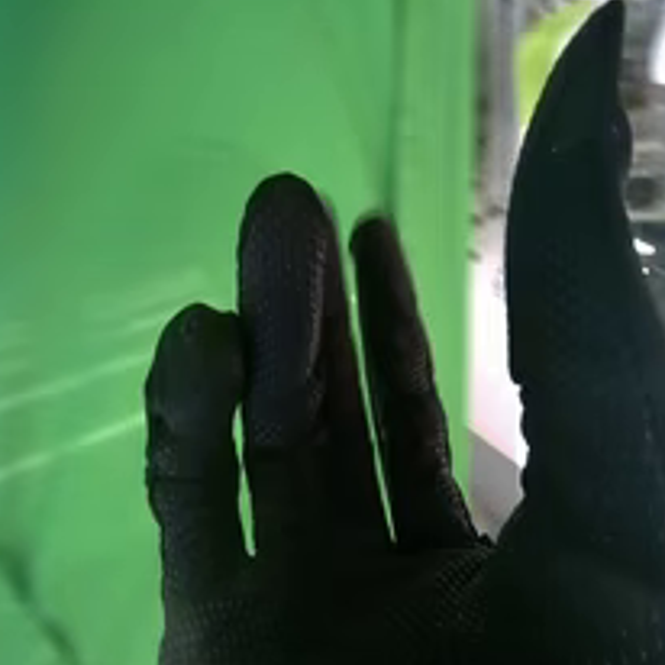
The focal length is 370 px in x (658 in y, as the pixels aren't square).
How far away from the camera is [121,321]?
989mm

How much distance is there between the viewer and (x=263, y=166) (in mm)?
1066

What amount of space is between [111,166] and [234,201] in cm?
30.7

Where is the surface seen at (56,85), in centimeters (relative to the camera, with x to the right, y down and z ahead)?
(-65.6, -33.0, 87.0)

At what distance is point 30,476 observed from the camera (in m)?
0.98

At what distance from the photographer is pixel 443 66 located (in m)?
1.23

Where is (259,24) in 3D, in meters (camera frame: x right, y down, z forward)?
(-0.200, -0.479, 1.011)

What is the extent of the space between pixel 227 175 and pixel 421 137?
2.101ft

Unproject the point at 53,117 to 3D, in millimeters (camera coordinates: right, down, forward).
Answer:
(-668, -289, 874)

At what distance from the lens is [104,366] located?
0.99m

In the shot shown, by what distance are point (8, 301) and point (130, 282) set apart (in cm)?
26.7

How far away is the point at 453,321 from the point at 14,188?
132.7 centimetres

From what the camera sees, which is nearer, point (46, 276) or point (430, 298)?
point (46, 276)

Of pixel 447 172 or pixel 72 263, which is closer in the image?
pixel 72 263

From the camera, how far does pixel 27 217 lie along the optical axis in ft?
2.89

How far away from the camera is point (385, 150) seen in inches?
46.97

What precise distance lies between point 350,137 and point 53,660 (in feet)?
4.14

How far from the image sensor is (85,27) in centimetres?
87.5

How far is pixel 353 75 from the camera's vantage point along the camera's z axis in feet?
3.68

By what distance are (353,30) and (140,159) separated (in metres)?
0.64
